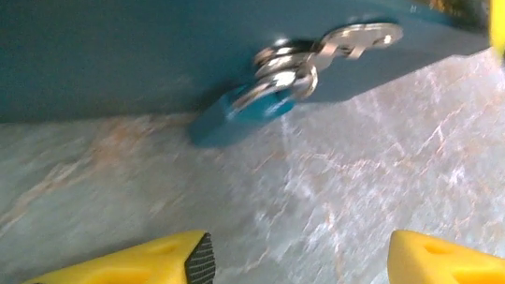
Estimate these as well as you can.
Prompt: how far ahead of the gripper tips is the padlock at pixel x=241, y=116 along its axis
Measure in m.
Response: Roughly 0.017 meters ahead of the tips.

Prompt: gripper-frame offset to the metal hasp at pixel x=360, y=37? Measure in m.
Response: You'd move 0.012 meters to the right, 0.053 meters up and 0.006 meters forward.

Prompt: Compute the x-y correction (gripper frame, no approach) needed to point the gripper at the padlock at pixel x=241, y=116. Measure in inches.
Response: The sideways and vertical offset from the gripper's axis to the padlock at pixel x=241, y=116 is 0.6 inches to the left and 1.1 inches up.

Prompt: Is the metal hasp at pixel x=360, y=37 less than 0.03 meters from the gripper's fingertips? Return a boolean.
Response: False

